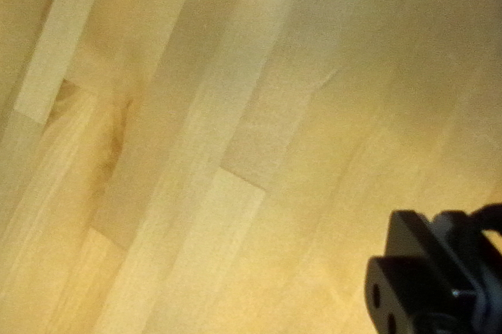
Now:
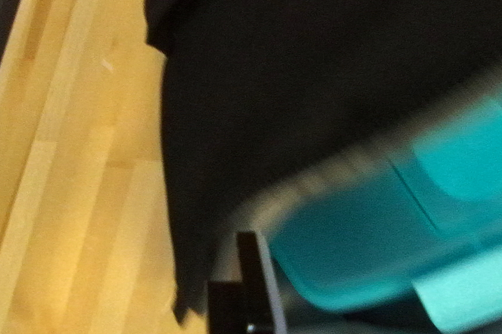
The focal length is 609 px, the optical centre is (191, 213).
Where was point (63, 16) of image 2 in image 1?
out of view
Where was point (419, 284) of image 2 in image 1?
out of view
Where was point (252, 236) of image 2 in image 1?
on the gripper
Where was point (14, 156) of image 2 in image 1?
out of view
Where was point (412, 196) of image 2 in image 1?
out of view
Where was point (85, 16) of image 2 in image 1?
out of view
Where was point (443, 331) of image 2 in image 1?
out of view
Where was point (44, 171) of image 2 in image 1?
out of view
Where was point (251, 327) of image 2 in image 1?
on the gripper
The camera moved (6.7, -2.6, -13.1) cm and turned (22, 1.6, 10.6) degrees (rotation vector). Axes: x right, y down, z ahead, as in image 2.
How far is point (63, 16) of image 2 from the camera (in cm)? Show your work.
In image 1: out of view, so can't triangulate
Depth by eye: about 53.3 cm
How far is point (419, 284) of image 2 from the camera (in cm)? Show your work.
In image 1: out of view, so can't triangulate
Depth by eye: about 23.4 cm
